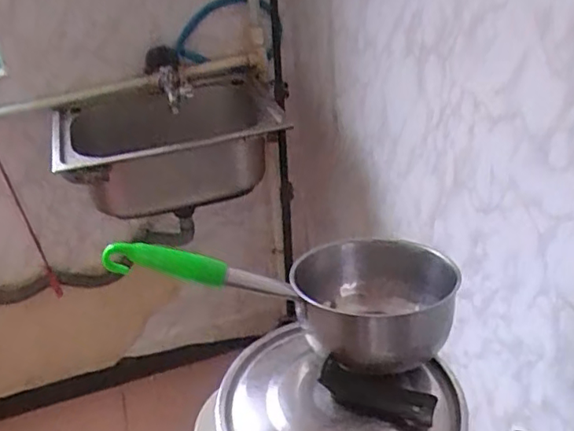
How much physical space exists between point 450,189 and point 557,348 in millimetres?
282

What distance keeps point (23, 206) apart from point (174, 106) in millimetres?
514

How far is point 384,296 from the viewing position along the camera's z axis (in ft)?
2.344

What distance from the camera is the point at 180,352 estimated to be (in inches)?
68.06

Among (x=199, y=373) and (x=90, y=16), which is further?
(x=199, y=373)

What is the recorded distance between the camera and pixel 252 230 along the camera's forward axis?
65.29 inches

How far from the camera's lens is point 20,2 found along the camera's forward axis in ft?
4.254

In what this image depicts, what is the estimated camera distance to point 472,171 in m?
0.829

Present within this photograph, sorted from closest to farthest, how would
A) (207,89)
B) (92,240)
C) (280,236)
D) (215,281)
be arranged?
1. (215,281)
2. (207,89)
3. (92,240)
4. (280,236)

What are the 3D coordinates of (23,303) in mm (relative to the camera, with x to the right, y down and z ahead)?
(-664, 223, 1490)

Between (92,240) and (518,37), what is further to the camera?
(92,240)

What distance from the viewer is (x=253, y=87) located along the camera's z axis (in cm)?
134.2

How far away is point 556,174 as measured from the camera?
2.106 ft

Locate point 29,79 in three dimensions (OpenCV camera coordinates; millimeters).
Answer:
(-653, -346, 1503)

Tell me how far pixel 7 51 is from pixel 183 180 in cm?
57.1

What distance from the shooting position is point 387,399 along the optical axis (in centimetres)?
59.8

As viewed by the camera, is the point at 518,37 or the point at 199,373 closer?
the point at 518,37

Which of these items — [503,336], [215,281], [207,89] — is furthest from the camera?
[207,89]

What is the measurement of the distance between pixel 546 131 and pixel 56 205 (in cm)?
120.9

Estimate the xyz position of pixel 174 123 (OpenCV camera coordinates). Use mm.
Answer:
(-256, -209, 1353)

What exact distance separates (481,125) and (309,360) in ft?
1.229

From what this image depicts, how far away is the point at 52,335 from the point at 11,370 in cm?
13.1

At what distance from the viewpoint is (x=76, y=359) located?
1585 mm
